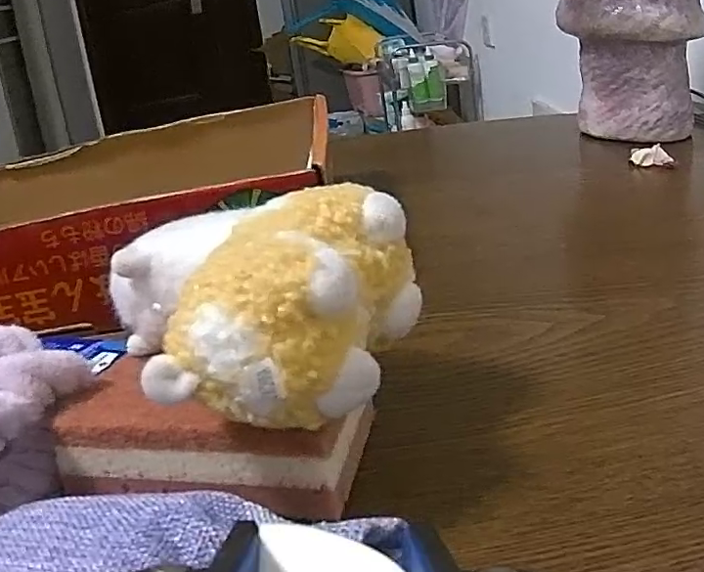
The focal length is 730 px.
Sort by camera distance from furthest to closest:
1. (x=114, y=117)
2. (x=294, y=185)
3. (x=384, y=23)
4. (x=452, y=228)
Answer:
(x=114, y=117) > (x=384, y=23) > (x=452, y=228) > (x=294, y=185)

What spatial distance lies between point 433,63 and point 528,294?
1760 millimetres

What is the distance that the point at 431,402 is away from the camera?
28.4cm

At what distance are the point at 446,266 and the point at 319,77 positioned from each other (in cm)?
278.8

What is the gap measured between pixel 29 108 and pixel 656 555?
4.201 m

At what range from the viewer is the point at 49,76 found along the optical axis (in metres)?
3.846

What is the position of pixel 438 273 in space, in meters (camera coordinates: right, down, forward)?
(0.047, -0.007, 0.395)

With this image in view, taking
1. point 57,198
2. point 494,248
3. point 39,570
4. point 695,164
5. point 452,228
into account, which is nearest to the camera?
point 39,570

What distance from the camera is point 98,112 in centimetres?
475.8

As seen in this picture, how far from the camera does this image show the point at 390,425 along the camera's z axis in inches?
10.72

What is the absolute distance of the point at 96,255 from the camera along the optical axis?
0.359 metres

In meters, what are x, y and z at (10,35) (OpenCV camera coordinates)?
(-1.874, -1.442, 3.578)

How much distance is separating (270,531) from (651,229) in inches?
14.13

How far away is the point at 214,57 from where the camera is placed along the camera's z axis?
472.2cm

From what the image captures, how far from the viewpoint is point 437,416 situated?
10.79 inches

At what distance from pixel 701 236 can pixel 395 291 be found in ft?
0.860

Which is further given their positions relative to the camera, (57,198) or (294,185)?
(57,198)

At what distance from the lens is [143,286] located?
25.8 centimetres

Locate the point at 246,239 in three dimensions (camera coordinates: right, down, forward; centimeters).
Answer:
(-3.1, -1.4, 21.5)

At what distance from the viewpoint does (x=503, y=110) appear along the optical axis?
1.887 metres

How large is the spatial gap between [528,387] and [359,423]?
0.077 metres

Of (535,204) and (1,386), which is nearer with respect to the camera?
(1,386)
